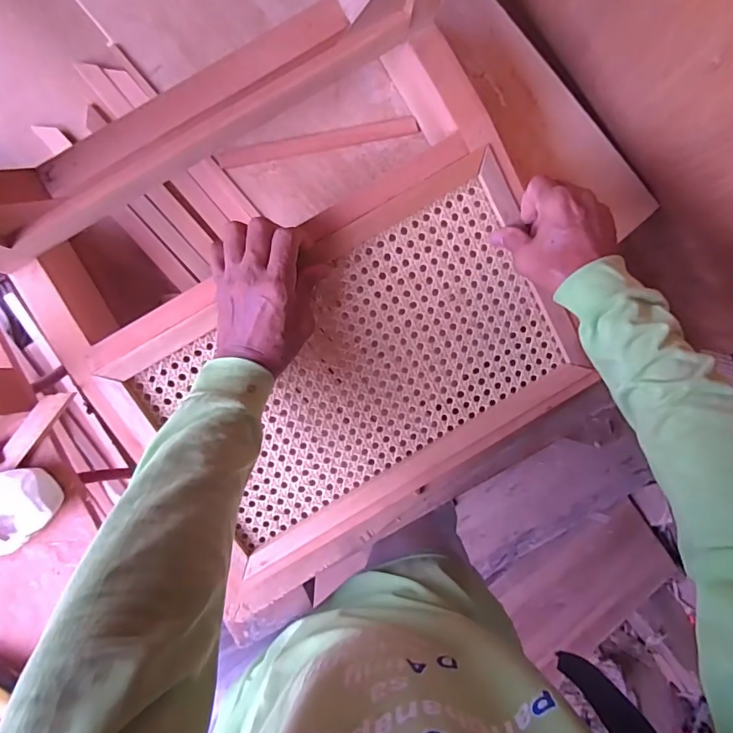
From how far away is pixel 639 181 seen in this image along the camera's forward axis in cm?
58.6

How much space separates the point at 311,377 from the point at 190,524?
21.1 centimetres

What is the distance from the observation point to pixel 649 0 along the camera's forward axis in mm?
421

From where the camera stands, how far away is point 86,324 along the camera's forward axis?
0.49m

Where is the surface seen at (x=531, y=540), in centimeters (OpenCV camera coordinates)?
(49.5, 52.3, 146.6)

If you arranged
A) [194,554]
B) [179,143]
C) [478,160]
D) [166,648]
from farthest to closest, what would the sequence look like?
1. [478,160]
2. [179,143]
3. [194,554]
4. [166,648]

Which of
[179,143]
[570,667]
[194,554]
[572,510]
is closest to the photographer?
[194,554]

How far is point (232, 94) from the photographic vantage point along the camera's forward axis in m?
0.44

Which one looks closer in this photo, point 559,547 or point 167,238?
point 167,238

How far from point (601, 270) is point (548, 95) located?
1.010ft

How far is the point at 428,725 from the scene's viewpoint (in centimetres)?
29.7

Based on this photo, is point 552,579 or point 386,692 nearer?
point 386,692

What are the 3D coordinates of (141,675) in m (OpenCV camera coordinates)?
(-0.121, 0.166, 0.262)

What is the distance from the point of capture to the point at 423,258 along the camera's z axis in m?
0.50

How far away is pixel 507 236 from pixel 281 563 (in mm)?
423

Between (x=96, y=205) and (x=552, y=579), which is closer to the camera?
(x=96, y=205)

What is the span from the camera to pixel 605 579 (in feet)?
4.84

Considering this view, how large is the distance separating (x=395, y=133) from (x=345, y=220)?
0.17m

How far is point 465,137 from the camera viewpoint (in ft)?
1.58

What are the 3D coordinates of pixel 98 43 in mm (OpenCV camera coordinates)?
(-308, -372, 561)

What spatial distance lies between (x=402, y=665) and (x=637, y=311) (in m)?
0.32

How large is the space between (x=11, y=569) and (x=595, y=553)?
58.55 inches

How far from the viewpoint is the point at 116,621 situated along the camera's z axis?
10.81 inches
